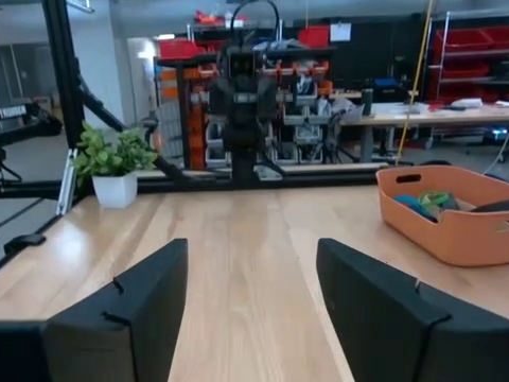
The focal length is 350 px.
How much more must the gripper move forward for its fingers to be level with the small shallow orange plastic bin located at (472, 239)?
About 10.4 inches.
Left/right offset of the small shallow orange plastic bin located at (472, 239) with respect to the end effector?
11.4 inches to the right.
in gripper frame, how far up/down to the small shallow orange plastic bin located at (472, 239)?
5.4 inches down.
